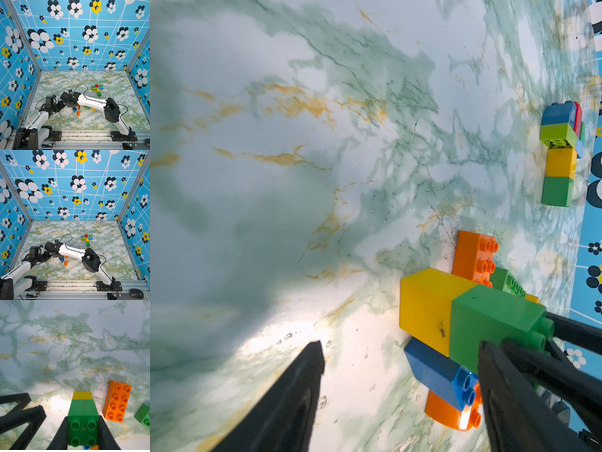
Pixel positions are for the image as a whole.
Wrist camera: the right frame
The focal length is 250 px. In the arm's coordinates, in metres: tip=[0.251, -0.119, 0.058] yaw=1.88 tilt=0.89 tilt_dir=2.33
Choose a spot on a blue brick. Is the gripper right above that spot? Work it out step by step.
Blue brick: at (433, 364)
Spot straight below the gripper: (325, 312)
Error right in the image ≈ 0.061 m
Error up in the image ≈ -0.048 m
Image right, in the arm's axes = (cos(yaw), sin(yaw)) = (cos(1.88), sin(1.88)) = (-0.304, 0.953)
Image up, in the arm's axes = (-sin(yaw), cos(yaw)) = (-0.953, -0.304)
Move = error right · image right + error up · image up = 0.061 · (-0.304, 0.953) + (-0.048) · (-0.953, -0.304) = (0.027, 0.073) m
Goal = tip + move = (0.251, -0.119) + (0.027, 0.073) = (0.278, -0.046) m
Length of the move = √(0.027² + 0.073²) = 0.078 m
Lined up (within 0.02 m)? 0.078 ≥ 0.02, so no
